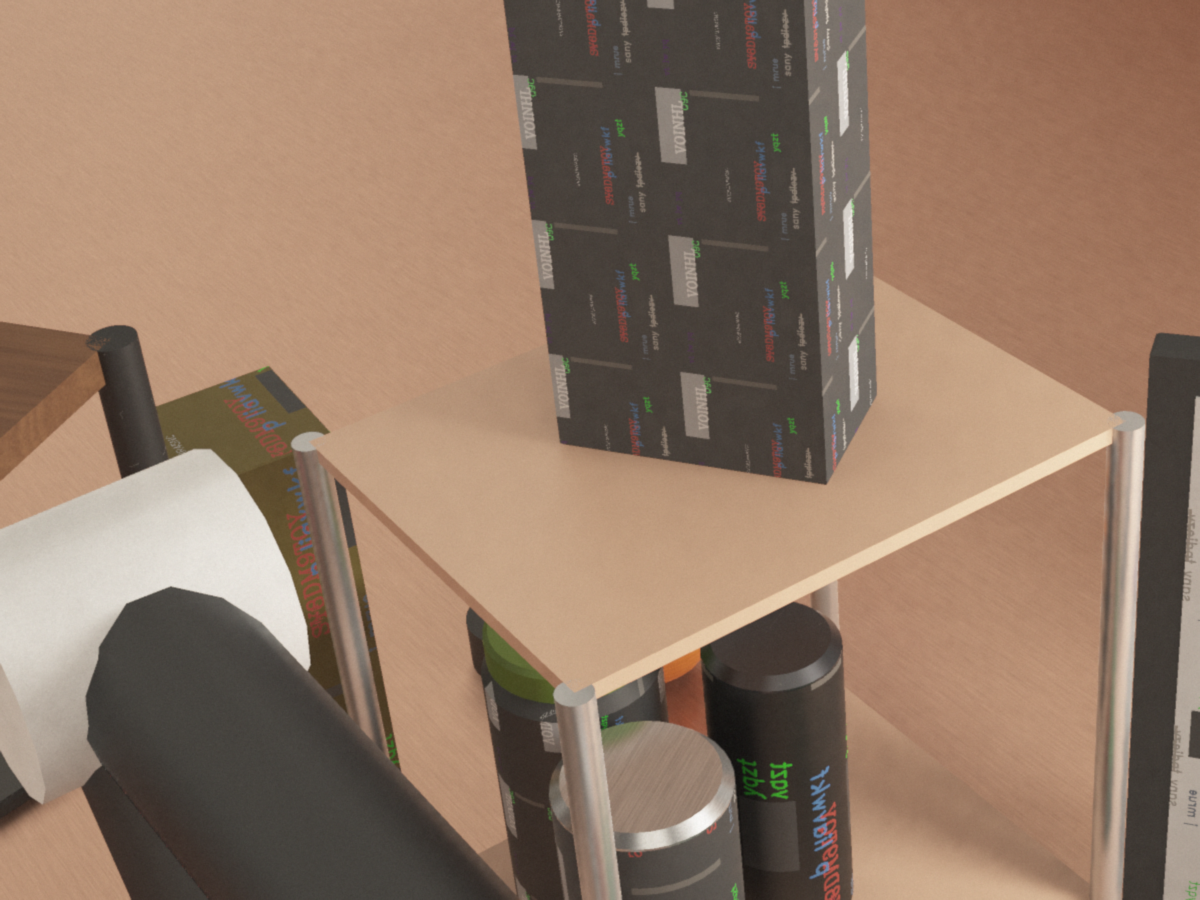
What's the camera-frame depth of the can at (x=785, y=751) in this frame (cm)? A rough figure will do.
81 cm
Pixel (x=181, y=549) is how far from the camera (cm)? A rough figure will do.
52 cm
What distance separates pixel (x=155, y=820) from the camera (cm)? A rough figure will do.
49 cm
